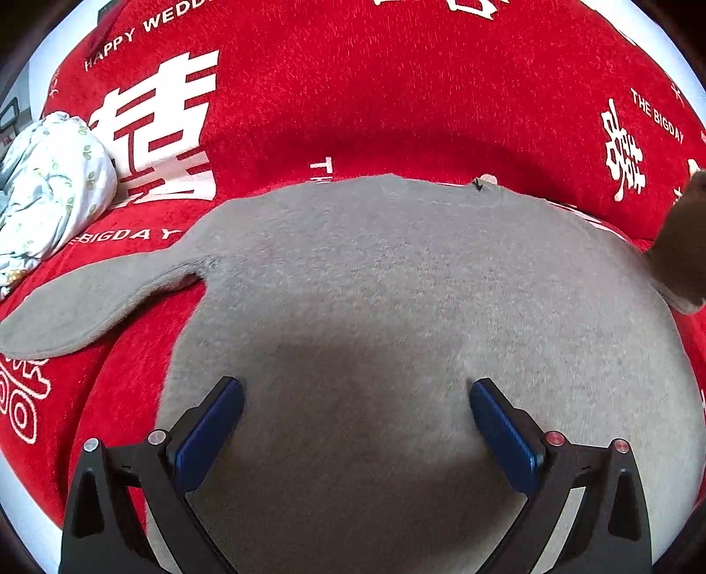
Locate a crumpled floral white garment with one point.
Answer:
(49,190)

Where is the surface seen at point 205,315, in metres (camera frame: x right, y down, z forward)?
(-0.084, 0.008, 0.137)

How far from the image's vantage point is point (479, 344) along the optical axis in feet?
0.41

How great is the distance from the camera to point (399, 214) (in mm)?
229

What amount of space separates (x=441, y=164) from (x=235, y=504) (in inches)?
16.13

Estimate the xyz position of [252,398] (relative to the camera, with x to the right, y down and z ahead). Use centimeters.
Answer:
(-4.4, 4.1, 10.5)

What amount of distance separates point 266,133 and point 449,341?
1.145ft

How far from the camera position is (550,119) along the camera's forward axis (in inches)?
10.03

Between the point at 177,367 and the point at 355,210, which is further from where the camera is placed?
the point at 355,210

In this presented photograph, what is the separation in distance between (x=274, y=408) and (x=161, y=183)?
1.582ft

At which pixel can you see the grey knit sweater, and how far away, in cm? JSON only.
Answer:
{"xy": [397, 287], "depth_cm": 15.3}

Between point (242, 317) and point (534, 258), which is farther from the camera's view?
point (534, 258)

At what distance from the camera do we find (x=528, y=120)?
10.32 inches

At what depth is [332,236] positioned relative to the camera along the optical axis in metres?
0.20

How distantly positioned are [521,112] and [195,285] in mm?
434

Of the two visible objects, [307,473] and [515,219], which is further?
[515,219]

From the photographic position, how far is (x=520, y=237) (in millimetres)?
208

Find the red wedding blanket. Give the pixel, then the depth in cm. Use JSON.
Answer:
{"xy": [397, 88], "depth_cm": 26.6}

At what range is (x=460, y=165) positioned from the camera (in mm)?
334

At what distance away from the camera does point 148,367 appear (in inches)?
4.62
